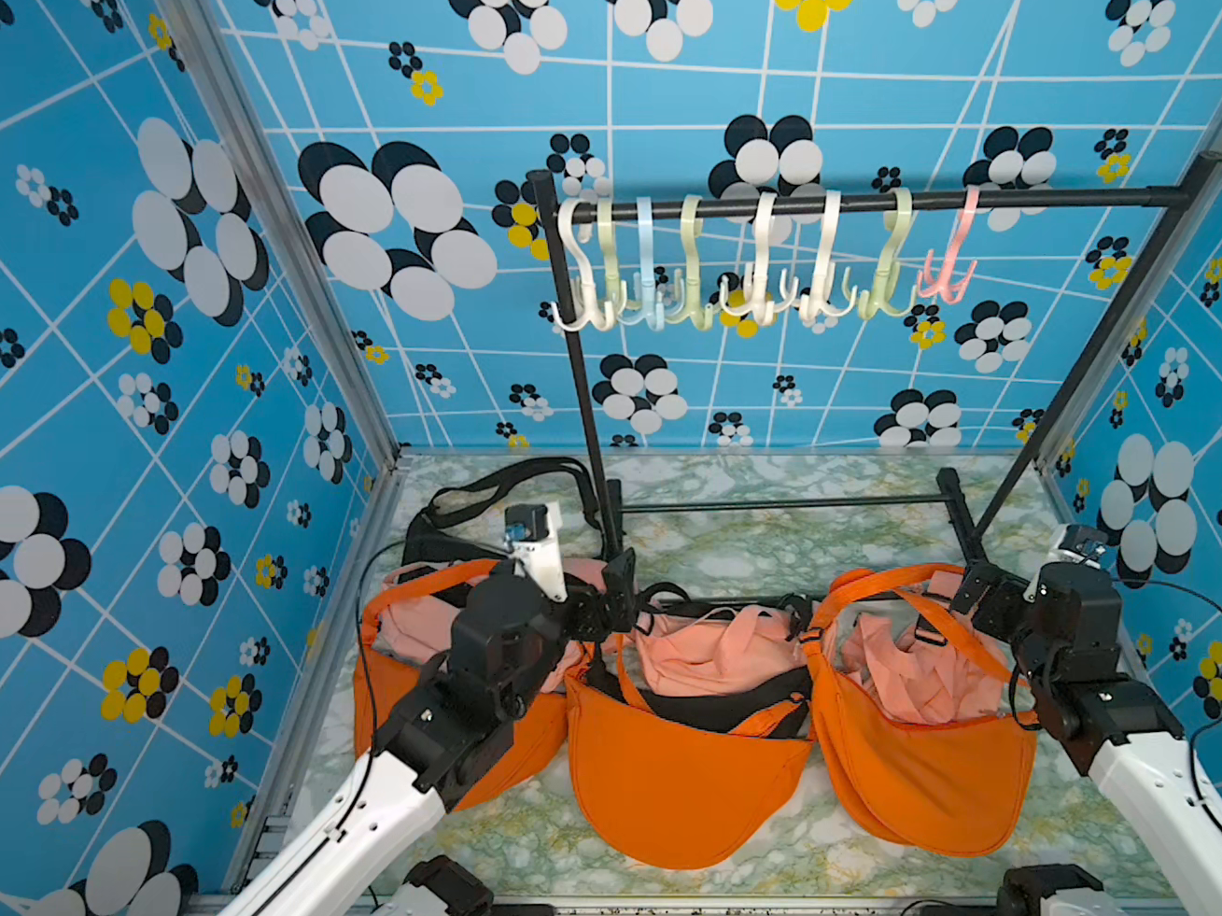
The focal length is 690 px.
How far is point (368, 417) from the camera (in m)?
1.19
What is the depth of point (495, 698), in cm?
53.2
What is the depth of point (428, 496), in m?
1.16
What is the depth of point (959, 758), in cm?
81.6
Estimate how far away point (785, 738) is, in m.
0.85
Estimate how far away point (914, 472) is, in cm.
120.4
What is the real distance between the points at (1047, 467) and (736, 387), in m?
0.60
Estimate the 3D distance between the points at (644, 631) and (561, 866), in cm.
29.2
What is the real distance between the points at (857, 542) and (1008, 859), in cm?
47.7
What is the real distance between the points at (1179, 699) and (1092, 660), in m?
0.49
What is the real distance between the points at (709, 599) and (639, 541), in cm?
15.4
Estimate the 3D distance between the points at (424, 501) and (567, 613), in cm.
63.1
